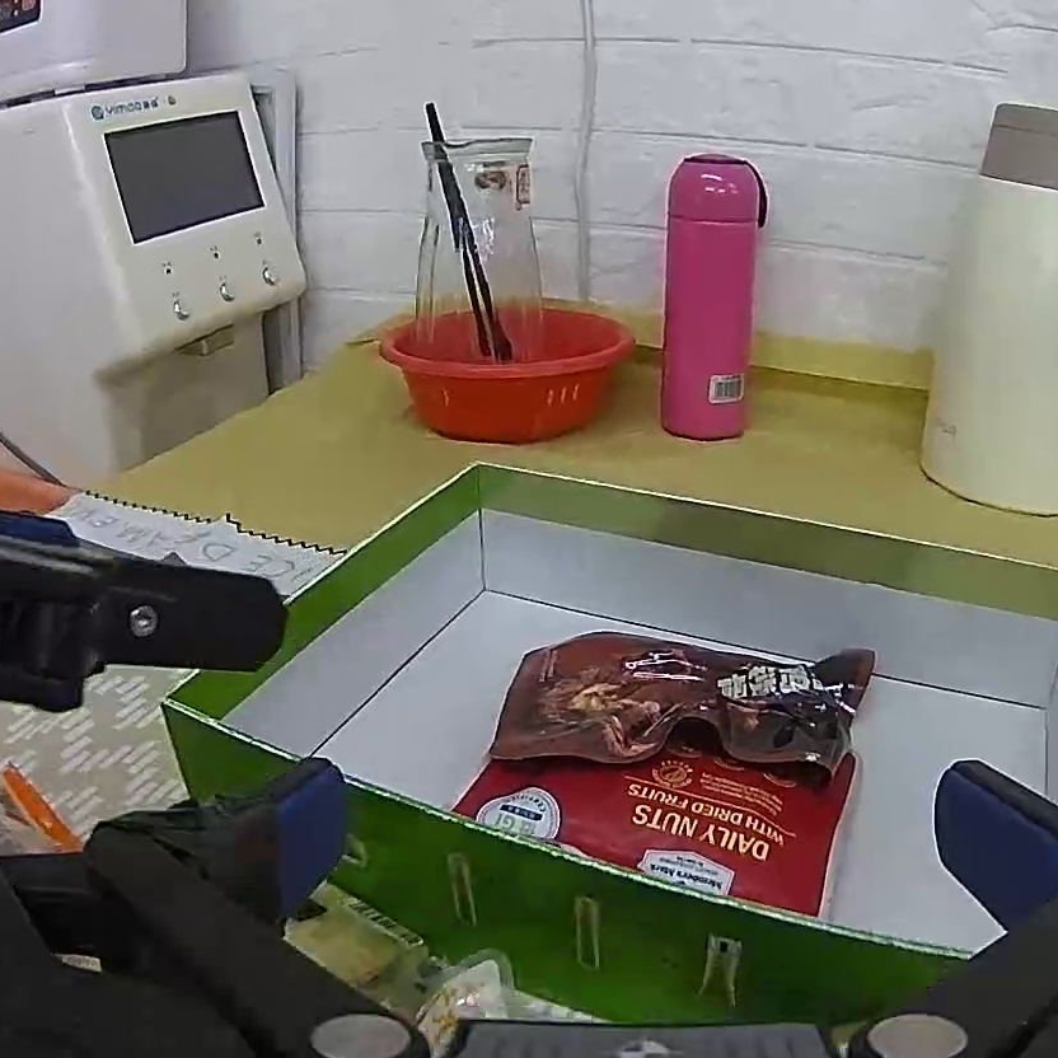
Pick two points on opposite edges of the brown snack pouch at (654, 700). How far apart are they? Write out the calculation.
True span ≈ 14.0 cm
Opposite edges: (504, 695), (859, 708)
Span in the image = √((859 − 504)² + (708 − 695)²) = 355 px
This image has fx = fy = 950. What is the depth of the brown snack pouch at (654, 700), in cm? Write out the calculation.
Depth = focal length × true span ÷ span in the image = 950 × 14.0 ÷ 355 = 37.5 cm
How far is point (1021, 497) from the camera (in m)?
0.59
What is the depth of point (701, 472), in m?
0.63
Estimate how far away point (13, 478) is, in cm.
74.1
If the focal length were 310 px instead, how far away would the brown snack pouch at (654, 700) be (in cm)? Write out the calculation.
Depth = focal length × true span ÷ span in the image = 310 × 14.0 ÷ 355 = 12.2 cm
